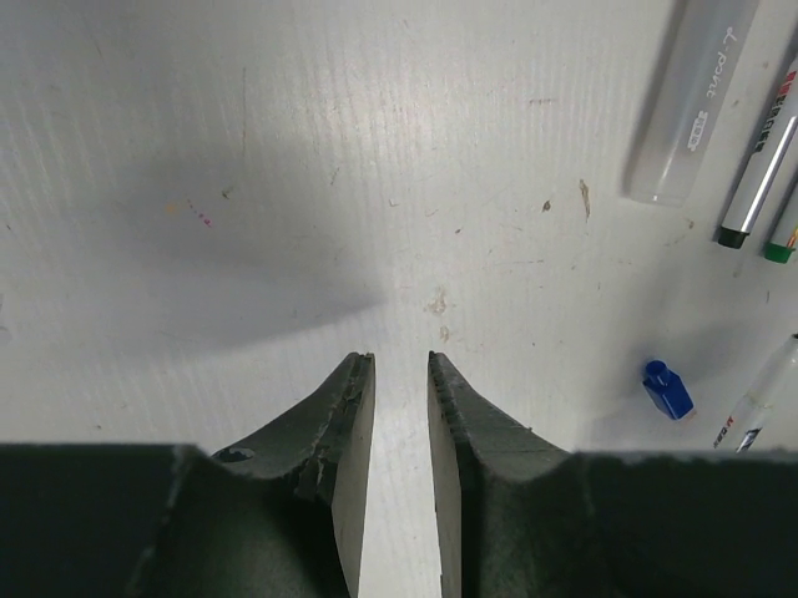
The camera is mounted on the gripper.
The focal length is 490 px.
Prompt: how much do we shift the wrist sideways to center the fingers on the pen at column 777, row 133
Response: right by 14.5 centimeters

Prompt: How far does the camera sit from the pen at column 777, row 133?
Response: 18.7 centimeters

